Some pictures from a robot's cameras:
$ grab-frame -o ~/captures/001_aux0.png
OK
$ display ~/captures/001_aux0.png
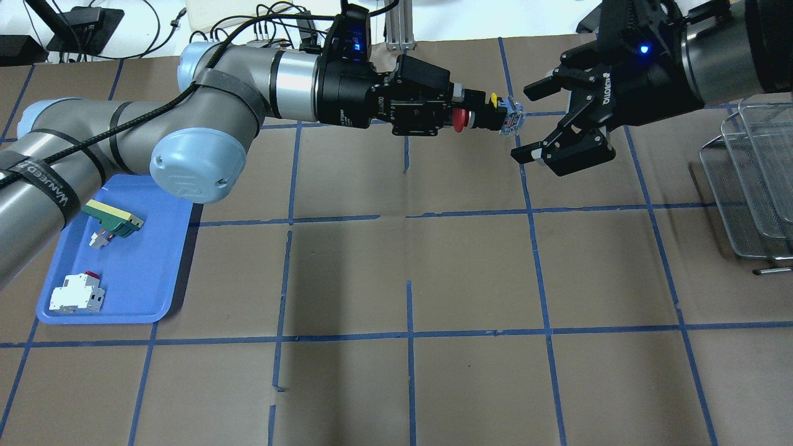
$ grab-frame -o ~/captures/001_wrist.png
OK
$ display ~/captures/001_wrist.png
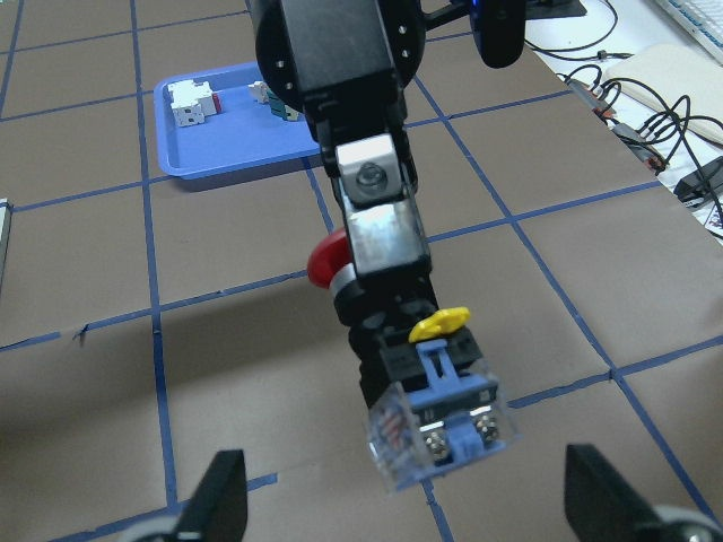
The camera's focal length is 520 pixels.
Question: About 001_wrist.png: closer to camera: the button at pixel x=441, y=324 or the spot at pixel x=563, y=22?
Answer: the button at pixel x=441, y=324

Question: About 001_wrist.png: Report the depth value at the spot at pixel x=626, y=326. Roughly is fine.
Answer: 60 cm

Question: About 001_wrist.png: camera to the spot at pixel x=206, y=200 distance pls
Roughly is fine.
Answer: 75 cm

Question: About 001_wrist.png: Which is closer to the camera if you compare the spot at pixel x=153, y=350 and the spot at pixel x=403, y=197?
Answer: the spot at pixel x=403, y=197

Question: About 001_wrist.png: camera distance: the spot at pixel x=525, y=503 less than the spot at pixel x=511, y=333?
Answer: yes

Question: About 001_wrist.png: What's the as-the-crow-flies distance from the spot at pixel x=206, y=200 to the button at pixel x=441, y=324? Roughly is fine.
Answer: 57 cm

